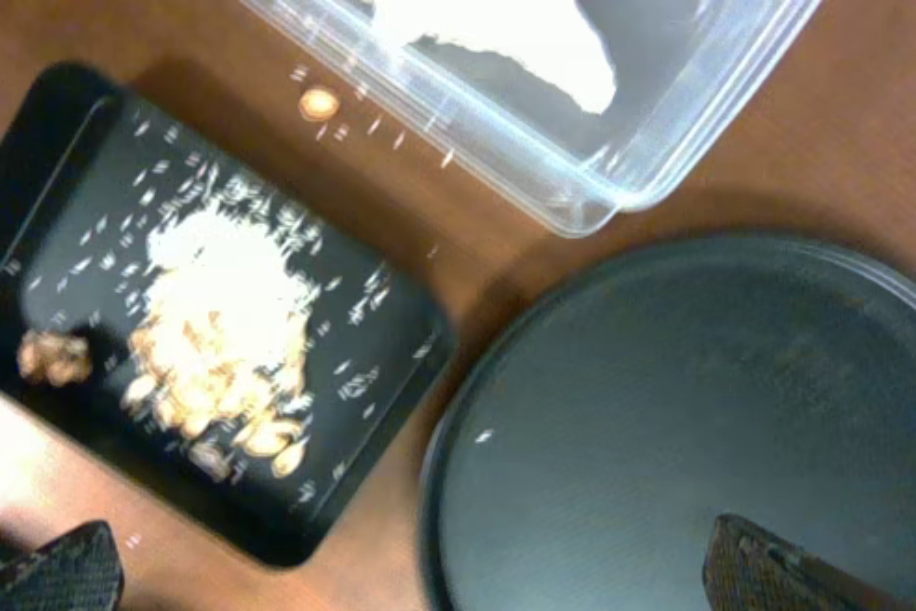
my fingertips and the round tray @ [741, 379]: how far apart, in centimetres? 34.1cm
Quick one: lateral offset from the jaws to the small black tray @ [101, 166], in centimetres? 19.4cm left
Tell me the along-axis distance from the gripper's tips to the small black tray @ [101, 166]. (Unit: centimetres) 30.3cm
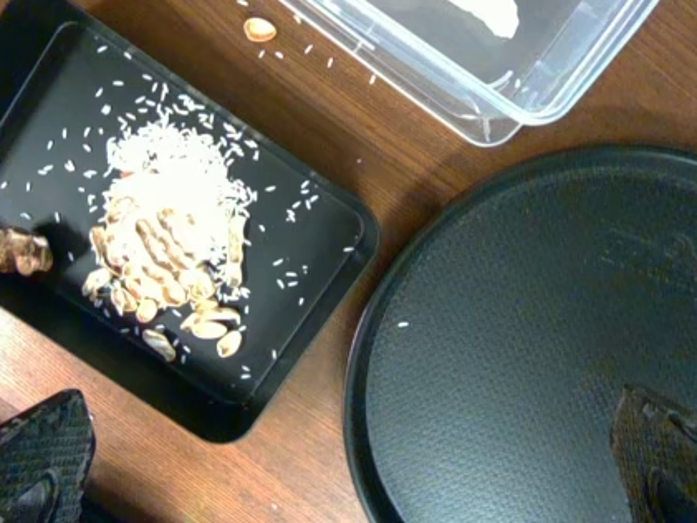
my fingertips and the round tray @ [623, 268]: how far apart, in centimetres? 33.8cm
Quick one: lateral offset from the jaws to the small black tray @ [52, 57], in centimetres? 20.9cm left
Tell me the along-axis distance from the gripper's tips to the small black tray @ [52, 57]. (Unit: centimetres) 30.7cm
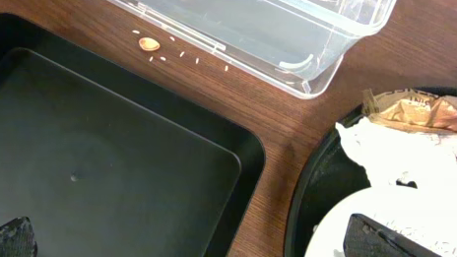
my fingertips and the small black tray @ [333, 177]: how far apart, in centimetres? 23.5cm
Quick one: lateral offset from the jaws to the black rectangular tray @ [31, 133], in centimetres? 14.2cm left
Tell me the along-axis distance from the gripper's tips to the black rectangular tray @ [31, 133]. (Unit: centimetres) 17.5cm
